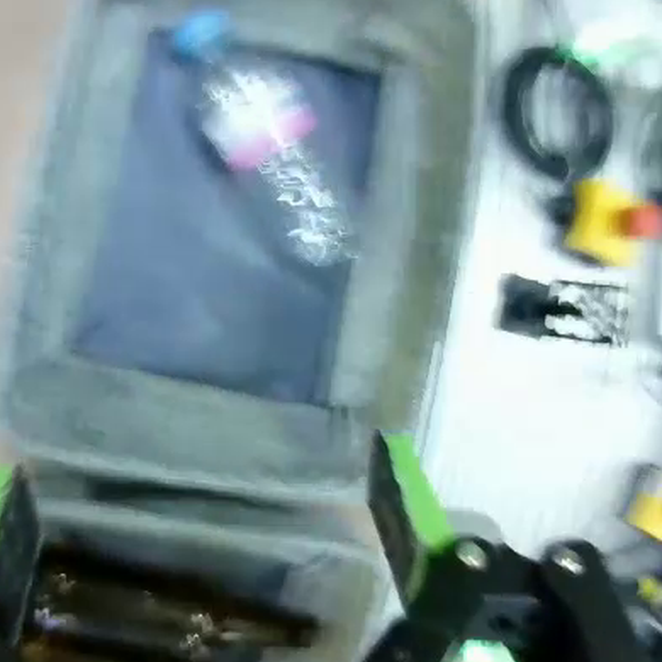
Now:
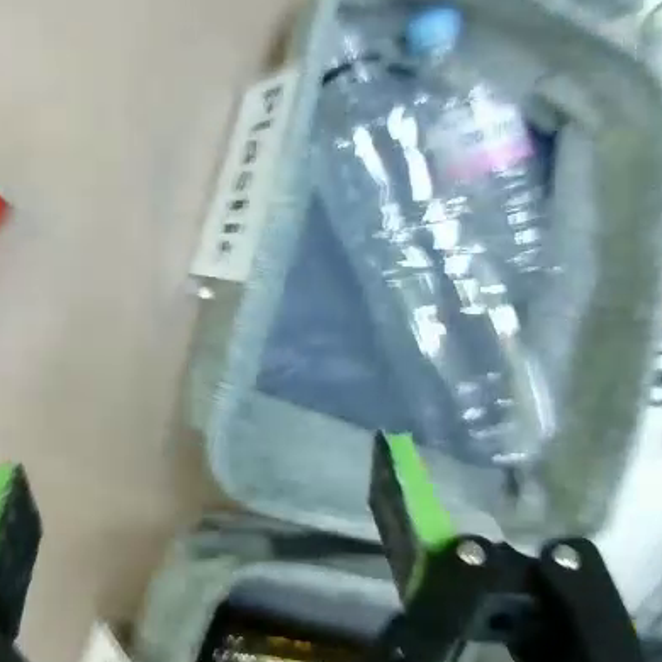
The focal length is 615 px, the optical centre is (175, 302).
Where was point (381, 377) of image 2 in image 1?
[196, 331]
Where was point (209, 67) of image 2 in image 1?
[16, 70]
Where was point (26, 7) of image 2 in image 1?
out of view
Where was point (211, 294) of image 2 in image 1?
hidden
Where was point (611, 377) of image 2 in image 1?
[427, 311]
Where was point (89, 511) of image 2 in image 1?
out of view
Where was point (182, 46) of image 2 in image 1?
out of view
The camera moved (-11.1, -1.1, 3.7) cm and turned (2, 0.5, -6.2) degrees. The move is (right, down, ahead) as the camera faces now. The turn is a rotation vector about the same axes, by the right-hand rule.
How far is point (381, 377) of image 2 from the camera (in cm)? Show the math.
Match in image 1: (196, 331)
Lens distortion: too large to triangulate
Depth ≈ 33.8 cm
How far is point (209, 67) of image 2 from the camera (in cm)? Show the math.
Match in image 1: (16, 70)
Lens distortion: too large to triangulate
Depth ≈ 34.2 cm
